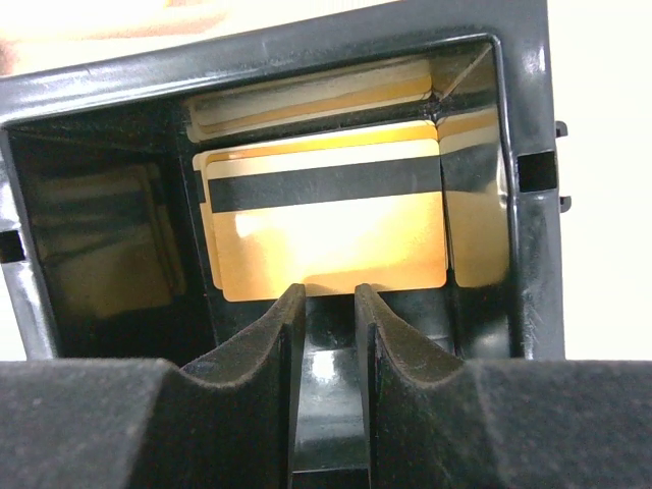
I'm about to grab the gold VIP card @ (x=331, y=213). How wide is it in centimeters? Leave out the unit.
5.7

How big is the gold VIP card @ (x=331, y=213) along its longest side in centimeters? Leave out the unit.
8.7

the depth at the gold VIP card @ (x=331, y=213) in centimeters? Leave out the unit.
14.5

